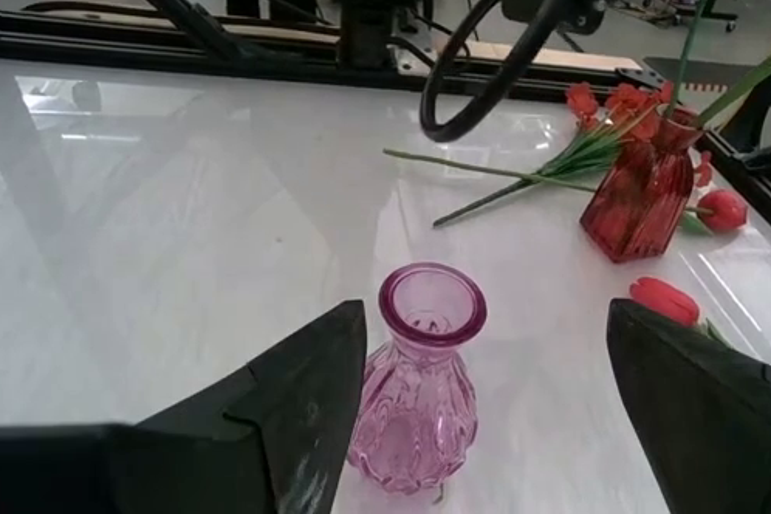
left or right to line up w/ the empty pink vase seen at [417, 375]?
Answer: Left, judging by the image.
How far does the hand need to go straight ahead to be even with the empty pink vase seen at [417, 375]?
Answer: Approximately 5.8 centimeters.
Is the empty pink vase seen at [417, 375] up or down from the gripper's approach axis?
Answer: It's down.
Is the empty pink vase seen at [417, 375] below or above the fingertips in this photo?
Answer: In the photo, the empty pink vase seen at [417, 375] is below the fingertips.
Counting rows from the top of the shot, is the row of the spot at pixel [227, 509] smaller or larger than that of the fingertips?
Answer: The row number is larger for the spot at pixel [227, 509].
